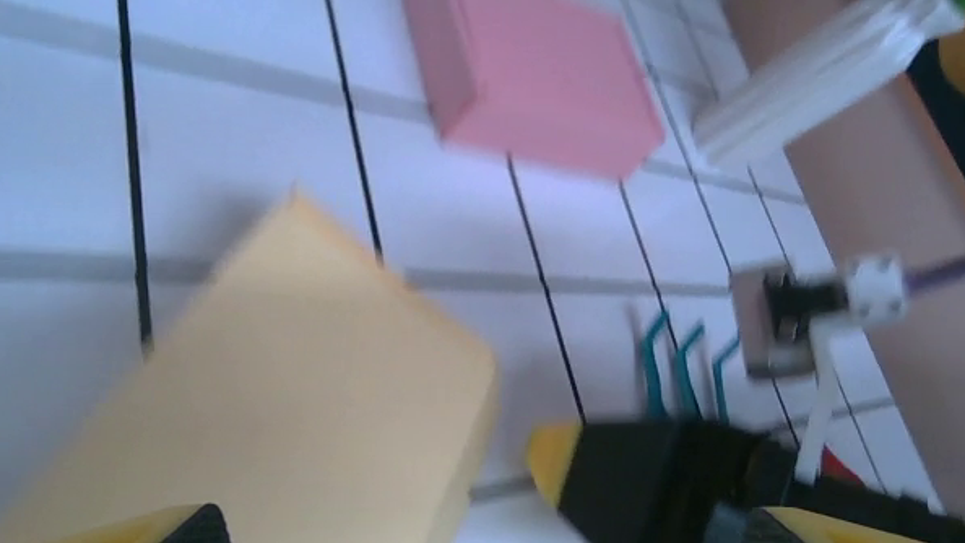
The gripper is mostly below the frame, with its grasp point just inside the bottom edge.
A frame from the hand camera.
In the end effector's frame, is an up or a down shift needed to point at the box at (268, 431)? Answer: Down.
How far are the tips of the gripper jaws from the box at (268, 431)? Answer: 12.3 cm.
